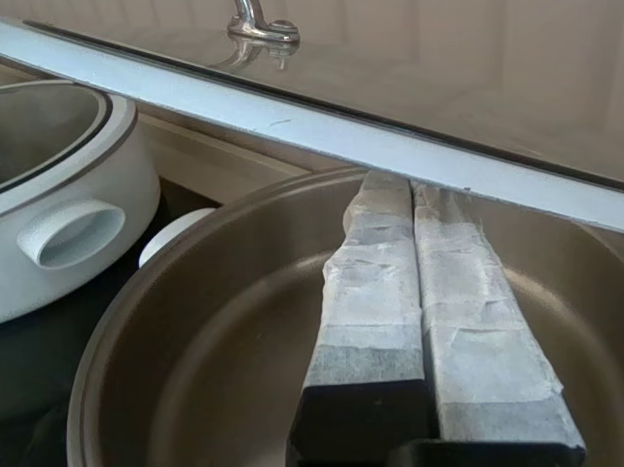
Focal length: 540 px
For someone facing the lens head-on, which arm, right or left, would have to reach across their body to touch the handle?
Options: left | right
left
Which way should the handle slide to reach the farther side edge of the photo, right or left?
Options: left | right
right
